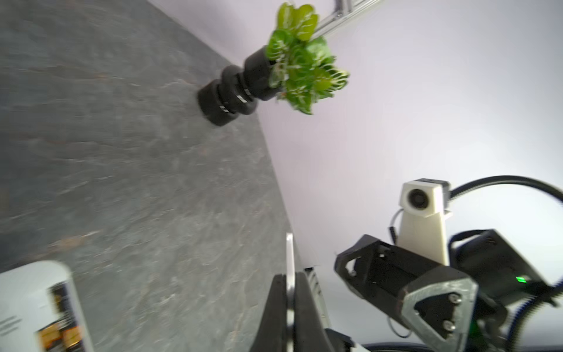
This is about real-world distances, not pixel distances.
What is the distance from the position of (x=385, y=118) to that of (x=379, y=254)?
0.535 meters

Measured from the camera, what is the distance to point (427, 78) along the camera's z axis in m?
0.596

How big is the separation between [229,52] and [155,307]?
2.109 feet

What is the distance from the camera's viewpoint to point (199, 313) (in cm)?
29.6

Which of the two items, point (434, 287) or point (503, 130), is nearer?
point (434, 287)

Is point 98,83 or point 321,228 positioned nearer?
point 98,83

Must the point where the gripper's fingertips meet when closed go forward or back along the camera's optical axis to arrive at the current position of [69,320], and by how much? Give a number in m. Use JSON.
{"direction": "forward", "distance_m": 0.062}

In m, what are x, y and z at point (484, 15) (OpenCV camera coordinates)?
(0.560, -0.414, 0.551)

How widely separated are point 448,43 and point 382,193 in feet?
1.481

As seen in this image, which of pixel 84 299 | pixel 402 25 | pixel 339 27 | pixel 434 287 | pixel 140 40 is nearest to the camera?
pixel 434 287

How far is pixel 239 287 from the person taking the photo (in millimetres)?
382

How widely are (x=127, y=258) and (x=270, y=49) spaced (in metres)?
0.331

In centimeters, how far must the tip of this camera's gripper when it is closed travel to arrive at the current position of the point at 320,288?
73.1

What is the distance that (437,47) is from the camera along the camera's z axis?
0.586 m

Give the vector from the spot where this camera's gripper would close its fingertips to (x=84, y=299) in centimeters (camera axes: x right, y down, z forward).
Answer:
(-19.9, 6.7, 10.2)

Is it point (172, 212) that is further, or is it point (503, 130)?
point (503, 130)

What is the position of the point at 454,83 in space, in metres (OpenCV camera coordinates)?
(0.498, -0.246, 0.577)

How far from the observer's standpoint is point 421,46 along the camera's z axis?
59.9 cm

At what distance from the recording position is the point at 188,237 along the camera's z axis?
1.047 ft

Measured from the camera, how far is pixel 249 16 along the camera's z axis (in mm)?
551

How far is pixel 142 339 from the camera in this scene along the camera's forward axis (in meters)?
0.227

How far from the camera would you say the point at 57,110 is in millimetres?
223

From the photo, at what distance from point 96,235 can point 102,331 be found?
0.091 meters

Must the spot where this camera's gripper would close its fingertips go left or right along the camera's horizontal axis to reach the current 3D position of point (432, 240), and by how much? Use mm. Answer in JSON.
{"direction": "right", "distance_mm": 138}

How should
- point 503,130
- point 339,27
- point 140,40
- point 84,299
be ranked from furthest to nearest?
point 339,27
point 503,130
point 140,40
point 84,299

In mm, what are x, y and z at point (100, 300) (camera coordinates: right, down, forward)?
(-192, 124, 207)

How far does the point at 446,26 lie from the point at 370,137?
0.357 meters
